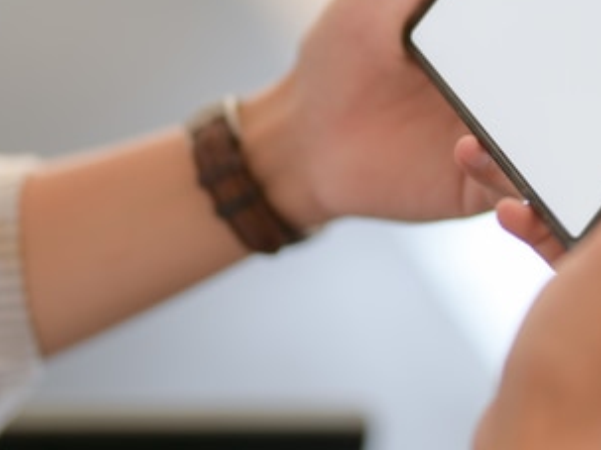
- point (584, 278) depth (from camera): 49.7 cm
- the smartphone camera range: 60.9 cm
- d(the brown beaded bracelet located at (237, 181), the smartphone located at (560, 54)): 15.9 cm
